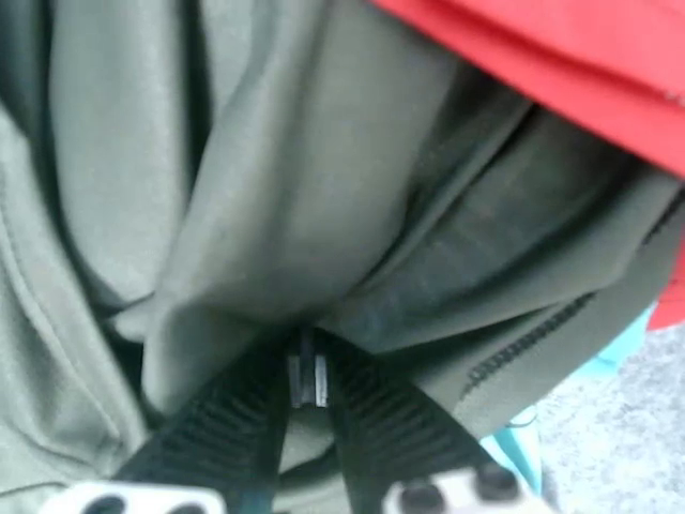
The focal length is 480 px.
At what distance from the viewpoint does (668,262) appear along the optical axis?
0.101 m

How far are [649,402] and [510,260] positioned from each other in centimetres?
10.7

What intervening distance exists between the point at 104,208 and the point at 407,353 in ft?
0.234

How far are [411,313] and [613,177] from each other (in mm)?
49

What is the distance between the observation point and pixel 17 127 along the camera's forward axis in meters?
0.084

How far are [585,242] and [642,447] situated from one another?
0.407 ft

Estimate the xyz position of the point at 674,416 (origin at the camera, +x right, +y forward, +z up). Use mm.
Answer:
(117, 170, -55)

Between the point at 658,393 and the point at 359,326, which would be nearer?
the point at 359,326

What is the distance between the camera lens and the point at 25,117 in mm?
85

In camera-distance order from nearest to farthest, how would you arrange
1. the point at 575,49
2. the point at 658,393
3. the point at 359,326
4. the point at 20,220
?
the point at 575,49, the point at 20,220, the point at 359,326, the point at 658,393

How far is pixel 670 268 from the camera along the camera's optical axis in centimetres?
10.2

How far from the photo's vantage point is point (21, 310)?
4.03 inches

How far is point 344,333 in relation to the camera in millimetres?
114

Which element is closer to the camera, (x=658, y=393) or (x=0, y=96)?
(x=0, y=96)

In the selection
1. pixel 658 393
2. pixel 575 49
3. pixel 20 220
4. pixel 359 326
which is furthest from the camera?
pixel 658 393

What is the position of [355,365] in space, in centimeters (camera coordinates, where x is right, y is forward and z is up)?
(0.3, 10.6, -2.4)

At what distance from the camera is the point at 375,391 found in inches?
3.96

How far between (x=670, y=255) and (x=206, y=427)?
0.325 feet

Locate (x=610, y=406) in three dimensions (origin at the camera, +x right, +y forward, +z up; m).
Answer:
(0.092, 0.166, -0.051)

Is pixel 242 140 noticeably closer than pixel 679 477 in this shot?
Yes

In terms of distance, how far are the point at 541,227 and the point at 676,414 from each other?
0.120m

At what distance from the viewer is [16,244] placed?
0.300ft

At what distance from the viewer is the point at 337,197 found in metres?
0.096
